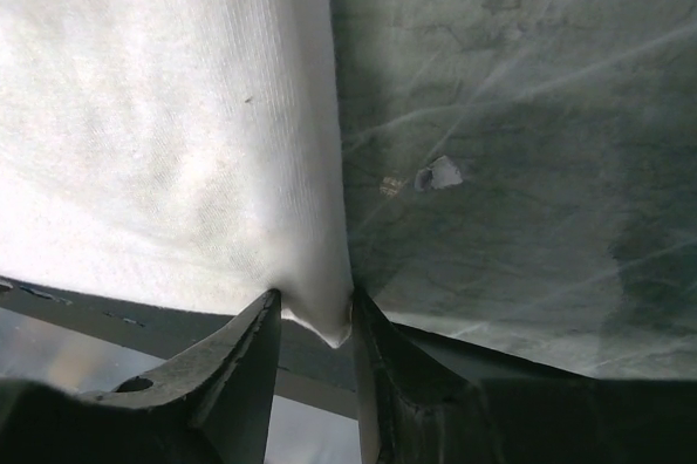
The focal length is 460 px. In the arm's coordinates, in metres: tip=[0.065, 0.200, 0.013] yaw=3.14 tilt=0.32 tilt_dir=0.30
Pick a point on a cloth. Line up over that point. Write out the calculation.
Cloth: pixel (143, 149)
Where the gripper would land: (315, 300)
Error right in the image ≈ -0.033 m
Error up in the image ≈ 0.065 m
Image right, in the arm's axes = (cos(yaw), sin(yaw)) = (cos(3.14), sin(3.14)) = (-1.000, 0.002)
Image up, in the arm's axes = (-sin(yaw), cos(yaw)) = (-0.002, -1.000)
Move = error right × image right + error up × image up = -0.033 × (-1.000, 0.002) + 0.065 × (-0.002, -1.000) = (0.033, -0.065) m
Goal = tip + move = (0.065, 0.200) + (0.033, -0.065) = (0.098, 0.135) m
Distance to move = √(0.033² + (-0.065)²) = 0.073 m
Already lined up (within 0.02 m)? 0.073 ≥ 0.02, so no
